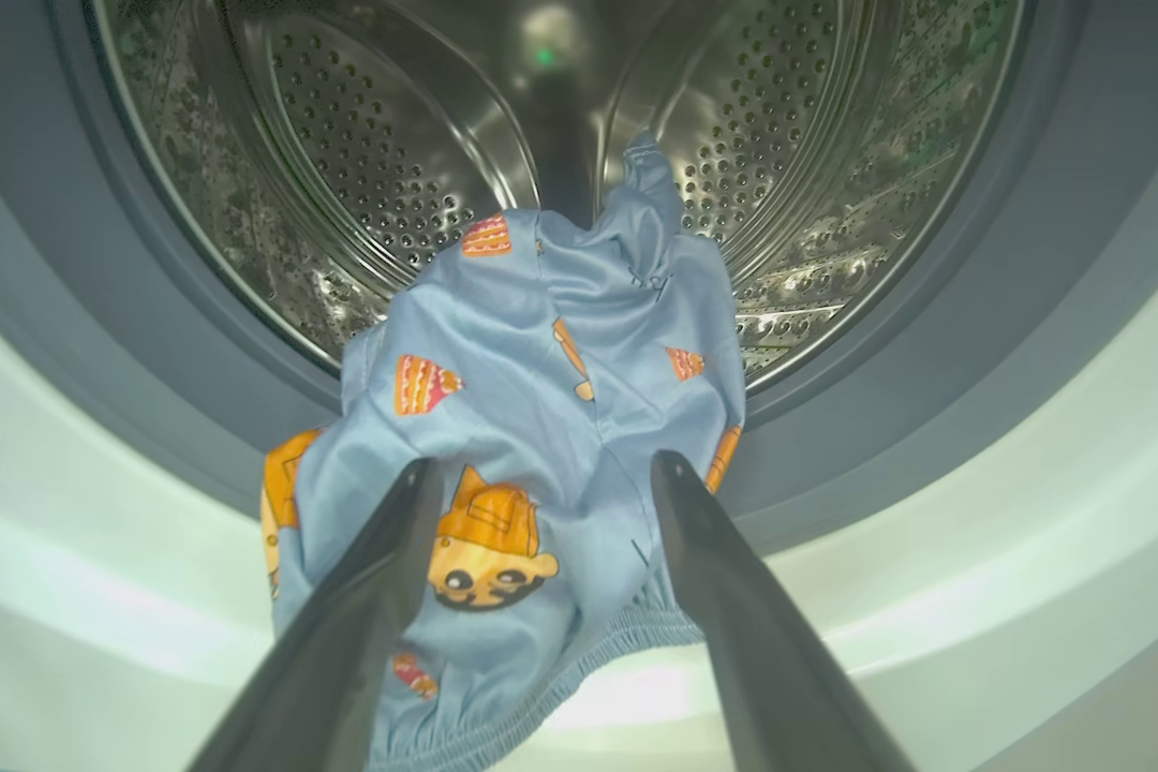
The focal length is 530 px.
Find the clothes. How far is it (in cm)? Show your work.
Position in the image: (540, 366)
Edge pixels: (406, 288), (626, 654)
Span in pixels = sqrt((626 - 406)**2 + (654 - 288)**2) = 427 px
True span ~ 13.0 cm
Depth = focal length * true span / span in pixels = 530 * 13.0 / 427 = 16.1 cm
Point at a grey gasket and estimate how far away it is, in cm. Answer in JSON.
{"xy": [5, 269], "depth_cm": 12.3}
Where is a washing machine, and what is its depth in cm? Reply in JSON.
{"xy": [947, 599], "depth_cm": 19.5}
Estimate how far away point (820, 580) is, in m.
0.199
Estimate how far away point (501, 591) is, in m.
0.141
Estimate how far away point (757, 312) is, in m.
0.459
